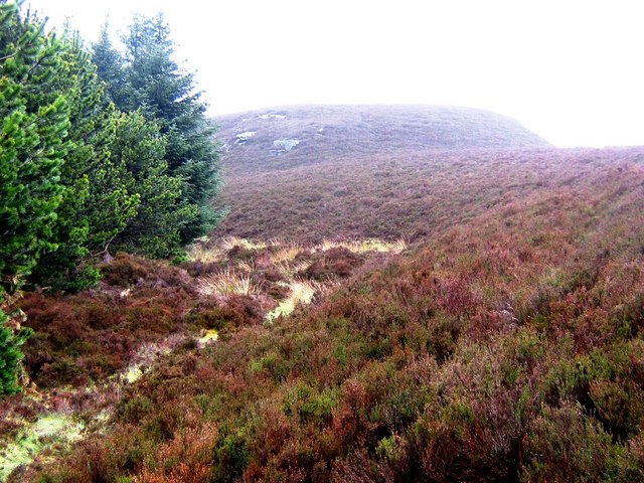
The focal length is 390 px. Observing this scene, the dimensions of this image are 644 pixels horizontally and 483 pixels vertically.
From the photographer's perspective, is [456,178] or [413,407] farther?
[456,178]

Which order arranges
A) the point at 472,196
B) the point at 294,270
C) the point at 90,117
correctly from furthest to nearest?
the point at 472,196 → the point at 294,270 → the point at 90,117

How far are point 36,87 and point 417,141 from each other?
39.8 metres

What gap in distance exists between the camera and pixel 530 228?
987cm

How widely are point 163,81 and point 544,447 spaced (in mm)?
16245

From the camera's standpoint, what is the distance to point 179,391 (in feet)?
14.6

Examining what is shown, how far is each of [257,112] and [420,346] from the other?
57945 millimetres

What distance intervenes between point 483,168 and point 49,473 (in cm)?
2784

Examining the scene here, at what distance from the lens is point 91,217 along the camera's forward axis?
25.0ft

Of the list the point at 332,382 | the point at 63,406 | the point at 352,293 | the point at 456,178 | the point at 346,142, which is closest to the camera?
the point at 332,382

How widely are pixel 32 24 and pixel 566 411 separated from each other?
9.05 m

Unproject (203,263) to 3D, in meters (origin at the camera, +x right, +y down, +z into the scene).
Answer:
(-3.69, 0.68, 12.27)

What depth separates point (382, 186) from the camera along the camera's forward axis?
85.5 feet

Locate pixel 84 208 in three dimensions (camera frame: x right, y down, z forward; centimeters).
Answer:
(-440, -60, 727)

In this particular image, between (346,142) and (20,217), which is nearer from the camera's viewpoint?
(20,217)

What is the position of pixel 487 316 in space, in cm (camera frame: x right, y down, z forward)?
(196, 89, 464)

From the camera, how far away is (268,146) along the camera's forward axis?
42938 millimetres

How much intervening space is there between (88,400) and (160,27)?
16.1 metres

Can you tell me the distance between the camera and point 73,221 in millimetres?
6984

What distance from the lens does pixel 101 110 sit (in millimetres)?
10320

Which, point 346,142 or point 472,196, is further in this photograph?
point 346,142

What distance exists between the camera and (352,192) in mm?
25688

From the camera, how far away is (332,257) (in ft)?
43.3
